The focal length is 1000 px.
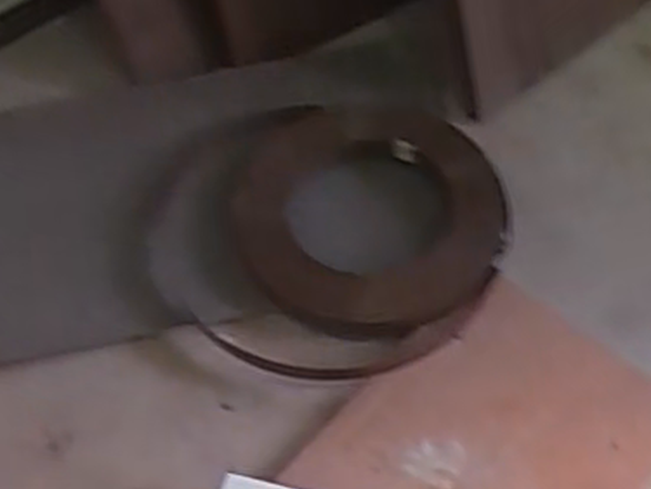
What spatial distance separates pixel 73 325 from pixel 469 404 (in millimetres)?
376

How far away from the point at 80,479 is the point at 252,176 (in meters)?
0.34

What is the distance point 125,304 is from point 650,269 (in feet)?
1.63

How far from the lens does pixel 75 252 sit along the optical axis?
0.99m

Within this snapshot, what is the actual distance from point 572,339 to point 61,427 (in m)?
0.47

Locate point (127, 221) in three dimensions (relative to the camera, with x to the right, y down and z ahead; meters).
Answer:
(-0.190, -0.020, 0.988)

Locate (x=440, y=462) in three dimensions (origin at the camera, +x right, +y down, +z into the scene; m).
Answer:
(0.097, 0.185, 0.833)

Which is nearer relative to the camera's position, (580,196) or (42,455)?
(42,455)

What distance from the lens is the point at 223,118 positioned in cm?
104.7

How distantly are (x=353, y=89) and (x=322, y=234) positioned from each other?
0.610 feet

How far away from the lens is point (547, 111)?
1.04 metres

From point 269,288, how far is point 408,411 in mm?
183

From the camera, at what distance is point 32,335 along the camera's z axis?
3.109ft

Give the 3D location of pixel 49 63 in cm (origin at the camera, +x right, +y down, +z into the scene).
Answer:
(-29.7, -19.3, 113.0)

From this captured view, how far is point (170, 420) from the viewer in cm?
90.2

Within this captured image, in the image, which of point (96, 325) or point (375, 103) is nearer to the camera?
point (96, 325)

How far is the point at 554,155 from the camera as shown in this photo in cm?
102.7

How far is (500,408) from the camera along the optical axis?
33.92 inches

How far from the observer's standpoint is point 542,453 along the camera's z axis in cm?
83.7

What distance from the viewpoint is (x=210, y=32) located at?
133.0 centimetres
